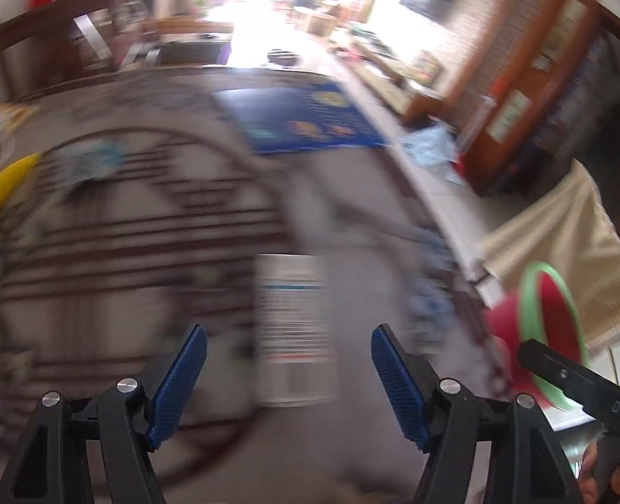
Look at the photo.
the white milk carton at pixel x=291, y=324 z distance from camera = 7.5 inches.
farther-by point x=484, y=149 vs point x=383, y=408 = 67.7 inches.
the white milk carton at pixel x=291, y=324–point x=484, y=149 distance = 96.7 inches.
